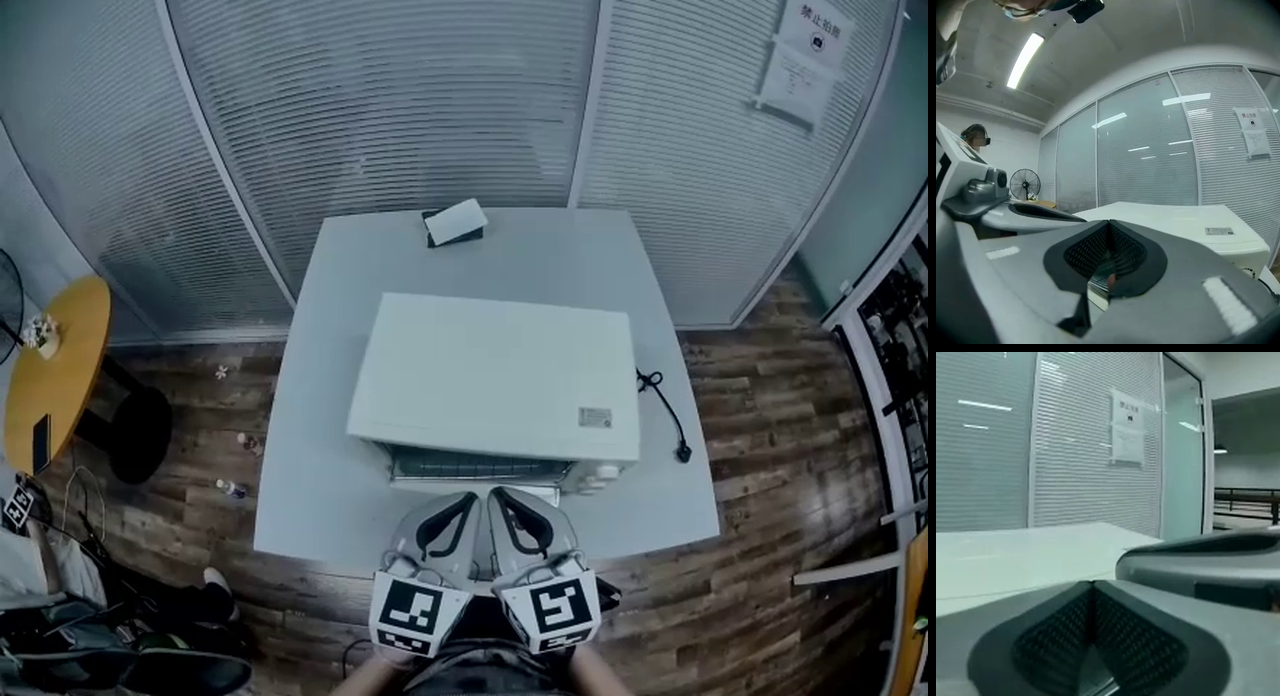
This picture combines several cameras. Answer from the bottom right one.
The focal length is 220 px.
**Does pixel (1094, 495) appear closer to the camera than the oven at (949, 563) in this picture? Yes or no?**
No.

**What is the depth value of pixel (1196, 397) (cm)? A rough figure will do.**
The camera is 193 cm from pixel (1196, 397).

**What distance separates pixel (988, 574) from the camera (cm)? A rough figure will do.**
Around 20 cm.

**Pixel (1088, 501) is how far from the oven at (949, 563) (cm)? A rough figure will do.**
My estimate is 98 cm.

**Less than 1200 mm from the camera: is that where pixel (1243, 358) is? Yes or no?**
No.

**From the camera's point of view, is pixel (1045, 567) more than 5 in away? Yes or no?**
Yes.

